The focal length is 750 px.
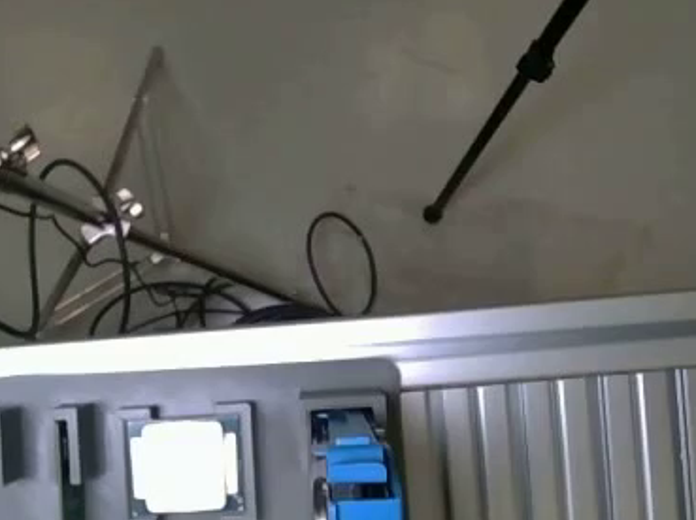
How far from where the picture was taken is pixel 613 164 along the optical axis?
1.258 metres

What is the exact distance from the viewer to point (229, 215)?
1.229m

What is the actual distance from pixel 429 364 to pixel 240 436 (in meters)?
0.099

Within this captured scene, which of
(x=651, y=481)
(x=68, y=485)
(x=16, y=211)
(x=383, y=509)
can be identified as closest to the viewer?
(x=383, y=509)

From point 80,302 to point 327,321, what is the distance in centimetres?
83.7

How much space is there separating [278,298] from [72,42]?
1.834 ft

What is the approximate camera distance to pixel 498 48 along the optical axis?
4.196 ft

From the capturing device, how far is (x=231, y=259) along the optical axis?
4.001 ft

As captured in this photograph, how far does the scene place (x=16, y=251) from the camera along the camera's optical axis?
1216mm

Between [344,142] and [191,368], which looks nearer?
[191,368]

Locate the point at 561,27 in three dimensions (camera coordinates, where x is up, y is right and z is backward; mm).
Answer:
(221, 204, -739)

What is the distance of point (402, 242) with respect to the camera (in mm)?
1233

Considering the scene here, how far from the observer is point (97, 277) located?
1118 millimetres

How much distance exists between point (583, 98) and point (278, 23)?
523 millimetres

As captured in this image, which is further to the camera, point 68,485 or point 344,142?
point 344,142

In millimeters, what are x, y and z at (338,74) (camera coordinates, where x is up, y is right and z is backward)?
(305, -17, -1266)

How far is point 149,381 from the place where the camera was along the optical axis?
0.356 meters

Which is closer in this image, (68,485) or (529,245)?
(68,485)

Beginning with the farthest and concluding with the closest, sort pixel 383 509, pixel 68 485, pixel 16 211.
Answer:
pixel 16 211 > pixel 68 485 > pixel 383 509

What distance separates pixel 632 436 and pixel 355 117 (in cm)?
95.7

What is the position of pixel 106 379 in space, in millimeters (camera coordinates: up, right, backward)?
(-59, -118, -356)

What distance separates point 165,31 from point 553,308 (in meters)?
1.065

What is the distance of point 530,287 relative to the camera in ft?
4.032
